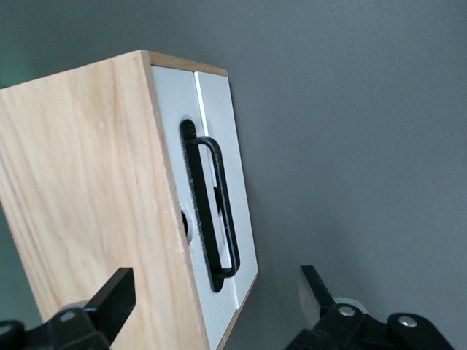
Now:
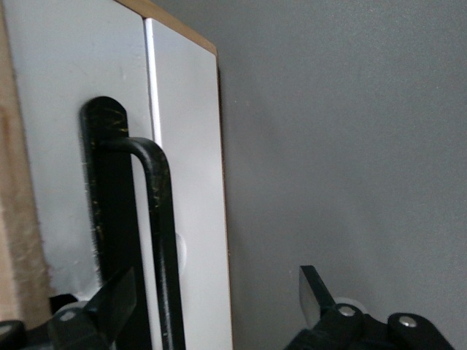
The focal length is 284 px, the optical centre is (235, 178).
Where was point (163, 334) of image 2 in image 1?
[225, 229]
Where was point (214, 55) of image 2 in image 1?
[226, 77]
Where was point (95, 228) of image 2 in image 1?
[190, 181]
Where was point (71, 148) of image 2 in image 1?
[178, 145]
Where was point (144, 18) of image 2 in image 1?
[193, 72]
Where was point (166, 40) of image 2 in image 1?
[203, 79]
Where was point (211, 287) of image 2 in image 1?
[241, 223]
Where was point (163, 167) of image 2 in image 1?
[218, 149]
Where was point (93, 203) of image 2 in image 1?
[188, 169]
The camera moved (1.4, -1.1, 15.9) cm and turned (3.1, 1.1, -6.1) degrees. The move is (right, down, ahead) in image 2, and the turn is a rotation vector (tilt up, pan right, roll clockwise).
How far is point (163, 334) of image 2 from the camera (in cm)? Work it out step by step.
Same point in image 1: (225, 229)
Lens distortion: small
With the camera's turn undone = (225, 229) rotated by (-3.1, -1.1, 6.1) degrees = (213, 243)
Disparity in y = 243 - 334 = -91 px
Pixels from centre = 243 - 178 = 65 px
Depth = (focal length * move down - pixels from centre * move ahead) / disparity = (284 * (-1.1) - 65 * 15.9) / (-91) = (-312.4 - 1033.5) / (-91) = -1345.9 / (-91) = 14.8 cm
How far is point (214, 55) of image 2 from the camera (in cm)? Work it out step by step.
Same point in image 1: (226, 77)
Lens distortion: small
With the camera's turn undone = (226, 77) rotated by (-3.1, -1.1, 6.1) degrees = (231, 93)
Disparity in y = 93 - 55 = 38 px
Pixels from centre = 93 - 178 = -85 px
Depth = (focal length * move down - pixels from centre * move ahead) / disparity = (284 * (-1.1) - (-85) * 15.9) / 38 = (-312.4 - (-1351.5)) / 38 = 1039.1 / 38 = 27.3 cm
